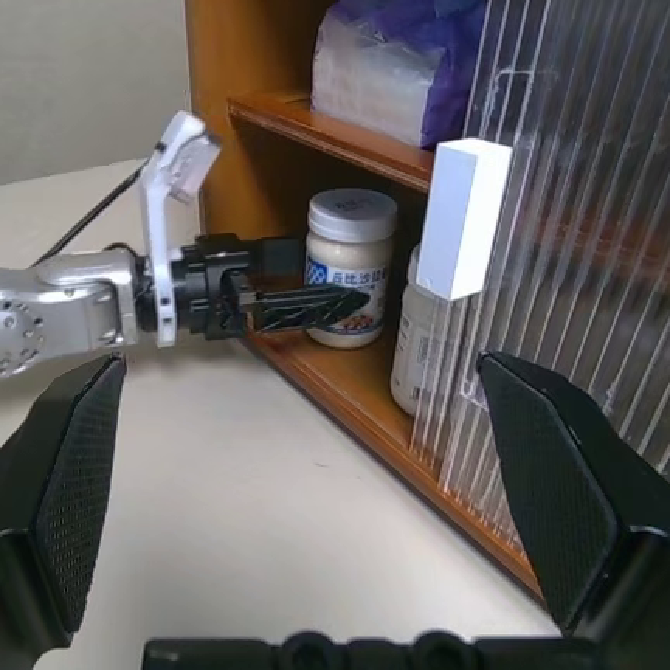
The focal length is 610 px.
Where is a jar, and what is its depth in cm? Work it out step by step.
Pixel: (351, 221)
Endpoints: (344, 348), (354, 189)
Size in pixels = sqrt((354 - 344)^2 + (348 - 189)^2) = 159 px
True size ≈ 9.1 cm
Depth = focal length * true size / size in pixels = 610 * 9.1 / 159 = 34.9 cm
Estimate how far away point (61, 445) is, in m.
0.078
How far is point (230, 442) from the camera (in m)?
0.328
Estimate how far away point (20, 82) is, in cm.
85.9
